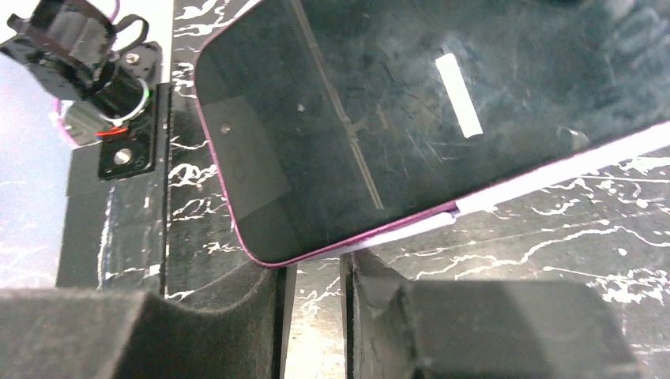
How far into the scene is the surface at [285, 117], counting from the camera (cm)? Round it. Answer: Depth: 8 centimeters.
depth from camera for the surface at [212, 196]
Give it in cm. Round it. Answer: Maybe 37 centimeters.
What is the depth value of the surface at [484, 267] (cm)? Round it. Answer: I'd estimate 29 centimeters.
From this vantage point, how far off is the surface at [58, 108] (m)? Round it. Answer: 0.45 meters from the camera.
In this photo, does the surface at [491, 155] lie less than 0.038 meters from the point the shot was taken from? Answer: No.
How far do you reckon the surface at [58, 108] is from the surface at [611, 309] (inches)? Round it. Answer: 25 inches
